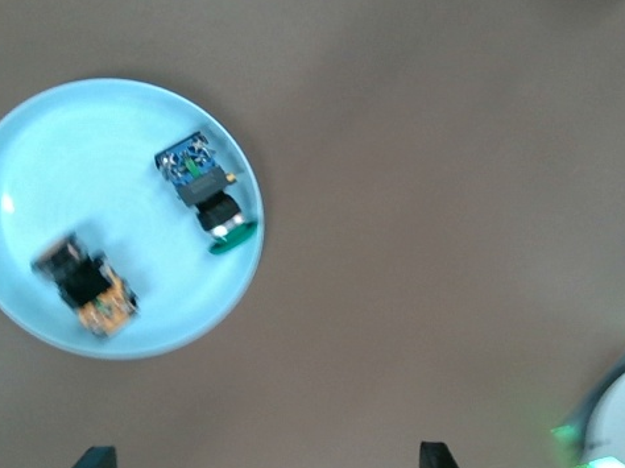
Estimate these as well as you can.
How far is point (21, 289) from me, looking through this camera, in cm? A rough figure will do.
I'd say 33 centimeters.
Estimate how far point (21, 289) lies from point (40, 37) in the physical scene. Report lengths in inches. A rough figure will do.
Roughly 6 inches in a straight line.
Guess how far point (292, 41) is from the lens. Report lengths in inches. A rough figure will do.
Depth: 14 inches.
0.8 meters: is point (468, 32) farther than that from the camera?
No.
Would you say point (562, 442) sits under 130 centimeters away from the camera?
Yes.
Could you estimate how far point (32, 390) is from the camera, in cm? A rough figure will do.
35 centimeters from the camera.
